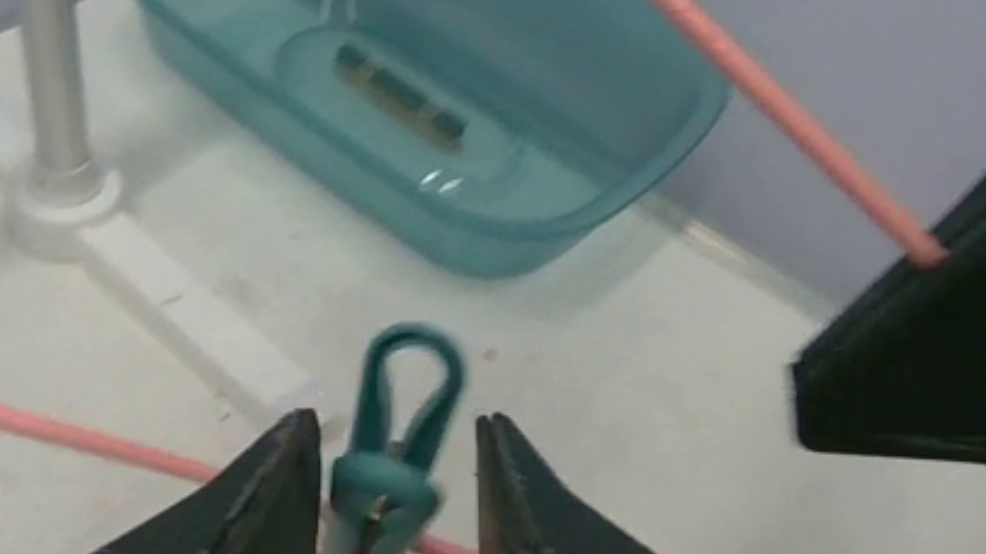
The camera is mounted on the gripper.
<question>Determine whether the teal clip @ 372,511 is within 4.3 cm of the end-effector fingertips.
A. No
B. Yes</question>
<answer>B</answer>
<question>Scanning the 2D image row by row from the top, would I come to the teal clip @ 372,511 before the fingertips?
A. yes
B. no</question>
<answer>B</answer>
